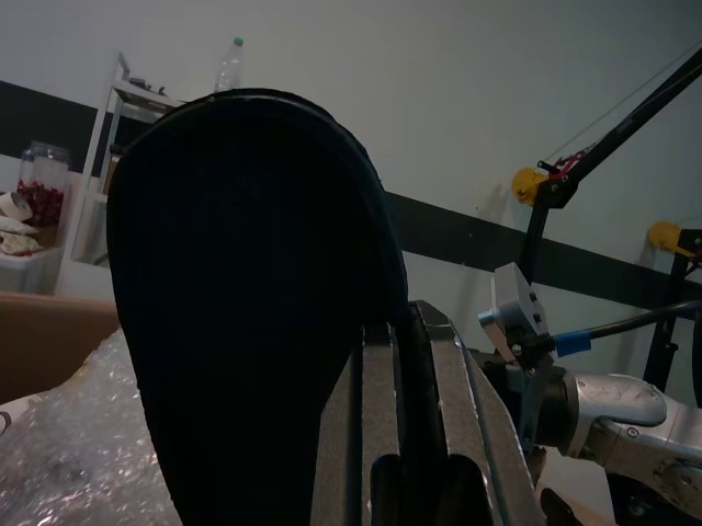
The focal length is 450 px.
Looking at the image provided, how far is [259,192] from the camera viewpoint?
113 millimetres

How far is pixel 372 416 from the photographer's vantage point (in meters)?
0.070

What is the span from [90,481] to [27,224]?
1240 mm

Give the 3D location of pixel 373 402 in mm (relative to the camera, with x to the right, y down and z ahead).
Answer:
(3, 23, 72)

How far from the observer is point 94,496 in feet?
0.712

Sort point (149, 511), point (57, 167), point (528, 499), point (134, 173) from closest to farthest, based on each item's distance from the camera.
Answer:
point (528, 499) < point (134, 173) < point (149, 511) < point (57, 167)

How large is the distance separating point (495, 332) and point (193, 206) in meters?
0.207

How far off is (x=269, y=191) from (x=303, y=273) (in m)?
0.023

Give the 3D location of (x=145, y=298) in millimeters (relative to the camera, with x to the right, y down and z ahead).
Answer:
(-58, 10, 122)

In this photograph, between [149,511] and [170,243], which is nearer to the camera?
[170,243]

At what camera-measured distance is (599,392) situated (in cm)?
28.9

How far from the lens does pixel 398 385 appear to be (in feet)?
0.247

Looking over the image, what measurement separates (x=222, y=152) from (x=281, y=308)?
43mm

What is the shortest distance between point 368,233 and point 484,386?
0.142 feet

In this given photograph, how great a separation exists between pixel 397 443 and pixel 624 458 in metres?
0.290

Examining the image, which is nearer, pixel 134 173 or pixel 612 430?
pixel 134 173

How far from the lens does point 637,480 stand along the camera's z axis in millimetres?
284

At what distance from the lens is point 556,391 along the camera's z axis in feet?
0.964

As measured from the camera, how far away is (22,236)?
1.125 m

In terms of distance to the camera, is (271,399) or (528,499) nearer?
(528,499)

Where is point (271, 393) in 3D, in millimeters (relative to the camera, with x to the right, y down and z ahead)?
(-23, 37, 125)

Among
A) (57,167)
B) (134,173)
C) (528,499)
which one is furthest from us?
(57,167)

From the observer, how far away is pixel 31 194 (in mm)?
1199
